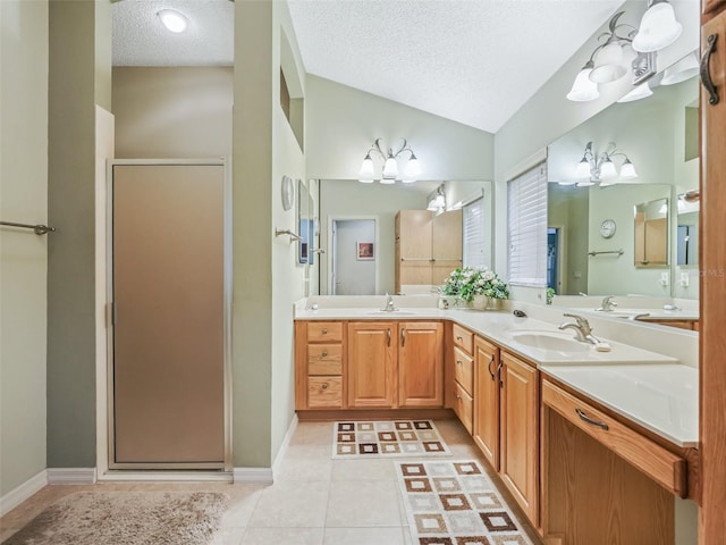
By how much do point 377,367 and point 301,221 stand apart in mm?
1319

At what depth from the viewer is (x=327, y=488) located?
1964 millimetres

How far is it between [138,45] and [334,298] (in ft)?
8.15

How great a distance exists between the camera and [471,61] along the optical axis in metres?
2.57

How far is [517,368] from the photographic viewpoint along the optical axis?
167 cm

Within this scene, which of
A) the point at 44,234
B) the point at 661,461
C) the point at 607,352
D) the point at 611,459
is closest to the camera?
the point at 661,461

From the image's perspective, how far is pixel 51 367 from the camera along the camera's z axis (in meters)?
2.00

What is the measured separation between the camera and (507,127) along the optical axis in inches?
123

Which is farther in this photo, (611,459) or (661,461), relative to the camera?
(611,459)

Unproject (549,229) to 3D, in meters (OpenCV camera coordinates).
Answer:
(1.26, -0.29, 2.42)

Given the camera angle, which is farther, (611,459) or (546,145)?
(546,145)

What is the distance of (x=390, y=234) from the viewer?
3391 millimetres

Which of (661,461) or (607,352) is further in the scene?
(607,352)

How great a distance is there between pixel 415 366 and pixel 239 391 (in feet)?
4.46

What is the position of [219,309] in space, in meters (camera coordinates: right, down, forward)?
(-0.83, 0.21, 2.09)

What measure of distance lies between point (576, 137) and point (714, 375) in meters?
1.83

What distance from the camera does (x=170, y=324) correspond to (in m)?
2.10

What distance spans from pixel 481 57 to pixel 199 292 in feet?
7.97

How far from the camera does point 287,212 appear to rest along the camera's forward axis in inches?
98.5

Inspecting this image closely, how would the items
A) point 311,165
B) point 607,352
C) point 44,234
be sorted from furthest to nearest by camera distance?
point 311,165
point 44,234
point 607,352

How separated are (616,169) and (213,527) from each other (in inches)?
102

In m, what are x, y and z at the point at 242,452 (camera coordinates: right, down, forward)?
(-0.68, 1.01, 2.01)

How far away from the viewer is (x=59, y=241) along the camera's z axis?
2006mm
